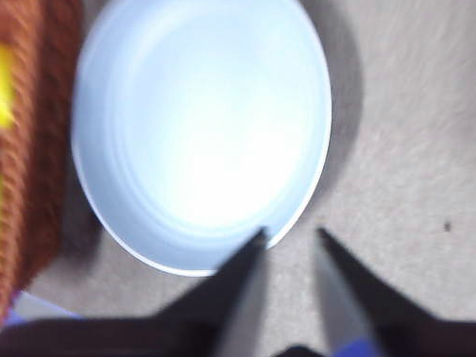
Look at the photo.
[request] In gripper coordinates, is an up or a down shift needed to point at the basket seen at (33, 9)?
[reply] up
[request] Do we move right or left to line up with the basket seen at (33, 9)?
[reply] left
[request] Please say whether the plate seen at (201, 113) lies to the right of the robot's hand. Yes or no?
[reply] no
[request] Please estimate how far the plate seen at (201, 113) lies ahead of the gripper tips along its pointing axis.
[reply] 7.1 inches
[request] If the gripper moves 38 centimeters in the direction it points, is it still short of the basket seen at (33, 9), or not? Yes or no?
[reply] no
